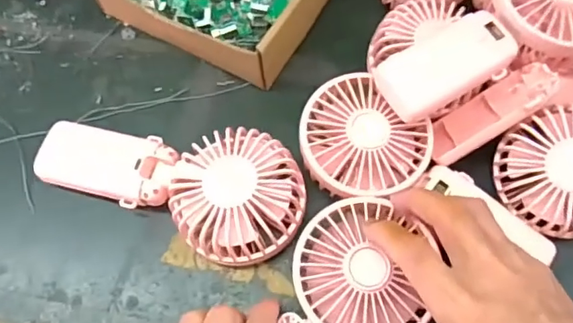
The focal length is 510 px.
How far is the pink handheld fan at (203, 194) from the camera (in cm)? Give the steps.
Endpoints: (55, 123), (294, 237)
True span ≈ 18.1 cm
Apparent span = √((294 − 55)² + (237 − 123)²) = 265 px
Depth = focal length × true span / apparent span = 510 × 18.1 / 265 = 34.8 cm
